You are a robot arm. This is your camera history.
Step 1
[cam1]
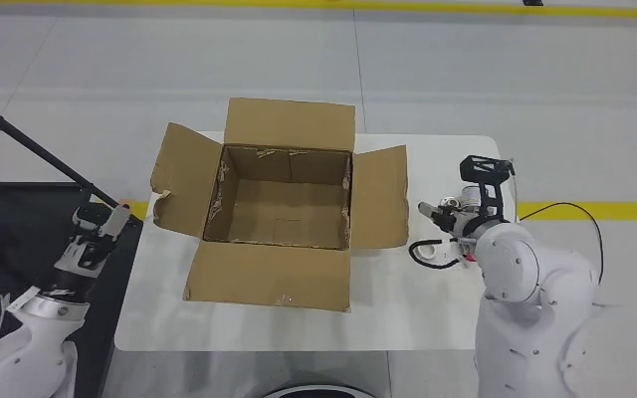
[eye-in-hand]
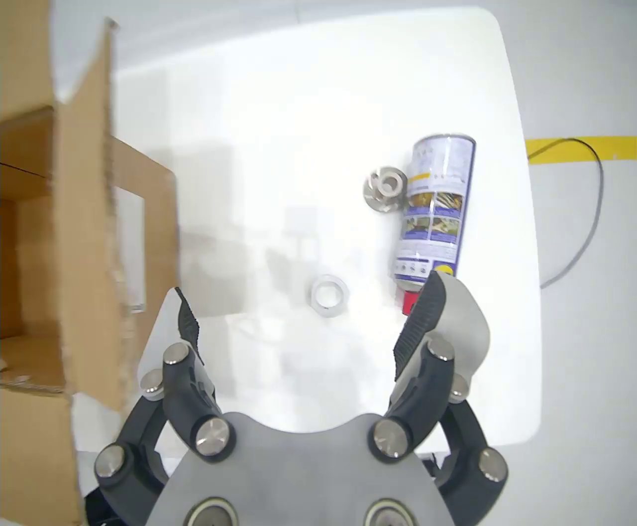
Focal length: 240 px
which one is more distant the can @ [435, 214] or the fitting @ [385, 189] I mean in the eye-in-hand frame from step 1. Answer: The fitting.
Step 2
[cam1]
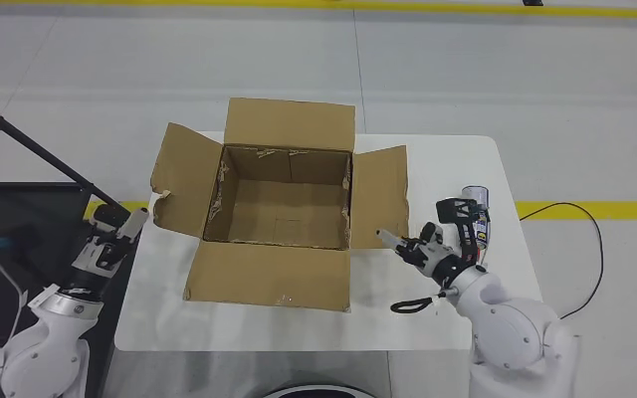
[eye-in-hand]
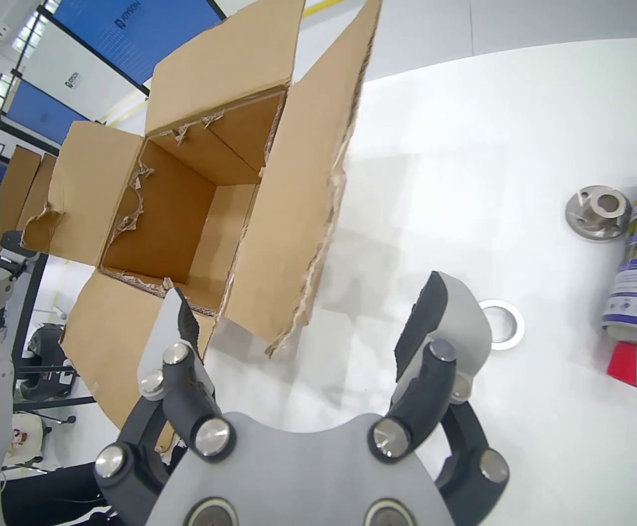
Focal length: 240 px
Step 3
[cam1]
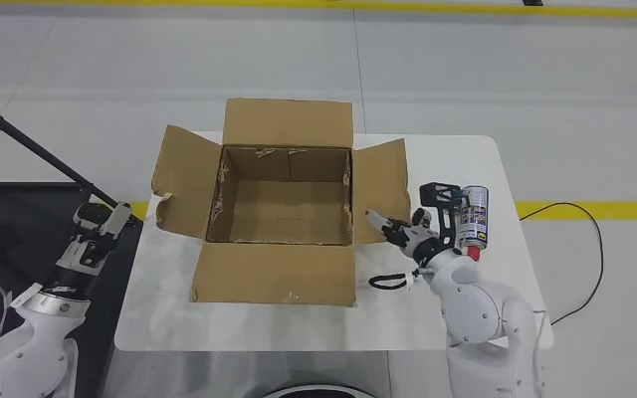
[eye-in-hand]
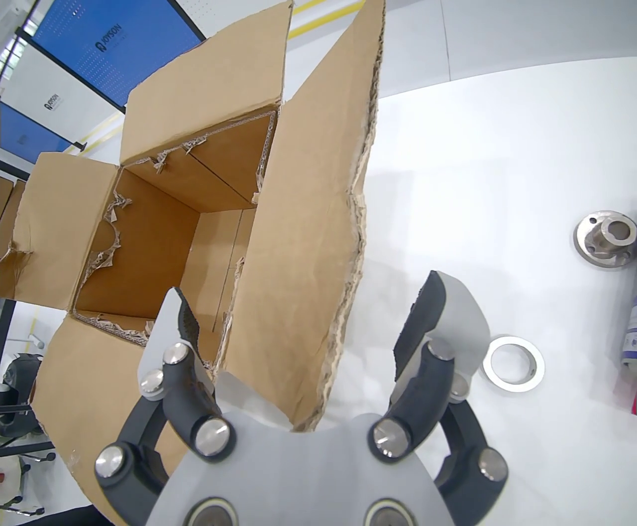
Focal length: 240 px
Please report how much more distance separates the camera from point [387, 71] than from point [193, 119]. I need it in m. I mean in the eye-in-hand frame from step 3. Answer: Approximately 0.885 m.
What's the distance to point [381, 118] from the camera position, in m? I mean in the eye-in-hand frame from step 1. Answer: Approximately 0.299 m.
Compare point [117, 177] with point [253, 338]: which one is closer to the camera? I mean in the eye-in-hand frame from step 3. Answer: Point [253, 338].
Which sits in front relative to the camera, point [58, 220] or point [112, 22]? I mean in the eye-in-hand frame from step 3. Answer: Point [58, 220].
